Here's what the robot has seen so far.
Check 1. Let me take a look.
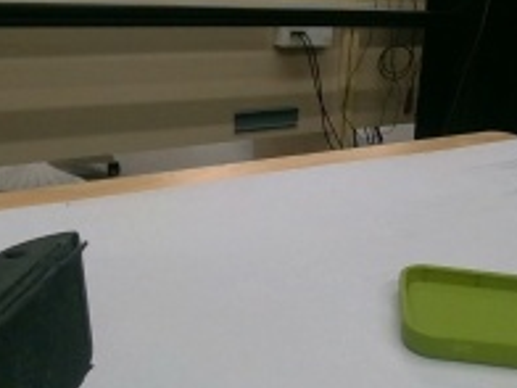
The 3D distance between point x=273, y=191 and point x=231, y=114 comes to 4.0ft.
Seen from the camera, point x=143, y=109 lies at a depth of 5.1ft.
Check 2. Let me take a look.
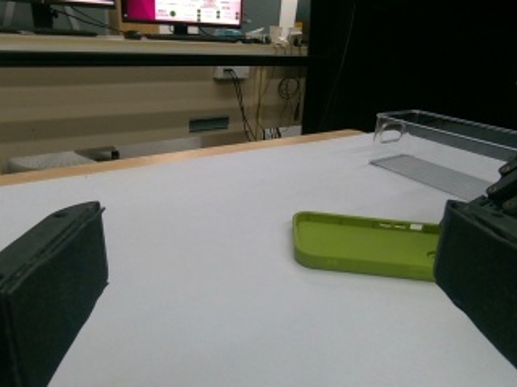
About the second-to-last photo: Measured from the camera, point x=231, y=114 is 5.5ft away.
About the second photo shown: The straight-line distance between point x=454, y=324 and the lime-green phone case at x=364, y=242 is 0.3ft.
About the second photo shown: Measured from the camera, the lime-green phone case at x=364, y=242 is 1.1ft away.
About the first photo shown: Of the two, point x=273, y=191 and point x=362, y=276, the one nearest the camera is point x=362, y=276.
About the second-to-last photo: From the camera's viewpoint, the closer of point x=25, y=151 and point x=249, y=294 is point x=249, y=294.
